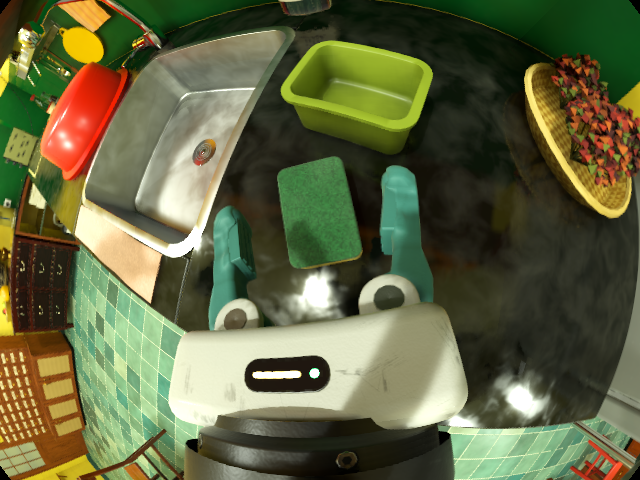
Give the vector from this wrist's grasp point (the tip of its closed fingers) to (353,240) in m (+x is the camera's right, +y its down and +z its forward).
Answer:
(0.031, 0.021, 0.063)

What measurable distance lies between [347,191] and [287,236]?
2.44 inches

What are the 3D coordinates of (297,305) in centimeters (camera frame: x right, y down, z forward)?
(-2.1, 6.2, 21.8)

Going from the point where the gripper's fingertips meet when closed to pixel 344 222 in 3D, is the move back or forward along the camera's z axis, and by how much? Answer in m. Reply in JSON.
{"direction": "forward", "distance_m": 0.066}

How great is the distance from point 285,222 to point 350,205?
5.6 centimetres

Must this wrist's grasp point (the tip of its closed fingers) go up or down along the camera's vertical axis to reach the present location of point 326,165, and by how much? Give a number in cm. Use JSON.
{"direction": "up", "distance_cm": 4.4}

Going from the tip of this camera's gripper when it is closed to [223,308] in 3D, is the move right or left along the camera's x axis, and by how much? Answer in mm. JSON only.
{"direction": "left", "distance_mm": 30}

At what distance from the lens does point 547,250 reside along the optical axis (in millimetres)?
173

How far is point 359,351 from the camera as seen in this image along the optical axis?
0.043 metres

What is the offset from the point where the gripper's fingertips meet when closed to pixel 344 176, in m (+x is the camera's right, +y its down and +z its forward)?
(0.025, -0.033, 0.071)

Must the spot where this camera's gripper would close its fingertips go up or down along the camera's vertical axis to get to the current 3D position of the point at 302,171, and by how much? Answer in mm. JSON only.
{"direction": "up", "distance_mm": 39}

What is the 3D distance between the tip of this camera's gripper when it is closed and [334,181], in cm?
7.9

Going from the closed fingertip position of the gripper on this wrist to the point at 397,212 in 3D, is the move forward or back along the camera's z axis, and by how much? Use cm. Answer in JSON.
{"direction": "back", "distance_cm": 3.2}

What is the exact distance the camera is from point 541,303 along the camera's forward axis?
0.548 feet

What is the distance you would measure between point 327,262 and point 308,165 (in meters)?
0.086

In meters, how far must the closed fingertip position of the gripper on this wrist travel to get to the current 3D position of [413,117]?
0.116

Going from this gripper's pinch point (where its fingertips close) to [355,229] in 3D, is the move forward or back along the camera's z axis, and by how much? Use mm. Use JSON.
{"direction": "forward", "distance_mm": 63}

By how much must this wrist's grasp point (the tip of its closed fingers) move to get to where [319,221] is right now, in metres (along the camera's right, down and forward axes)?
(0.004, 0.005, 0.070)

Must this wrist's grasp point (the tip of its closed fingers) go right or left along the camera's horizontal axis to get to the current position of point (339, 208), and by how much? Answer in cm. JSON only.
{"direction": "right", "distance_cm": 2.0}

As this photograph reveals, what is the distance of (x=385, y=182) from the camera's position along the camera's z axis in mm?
103
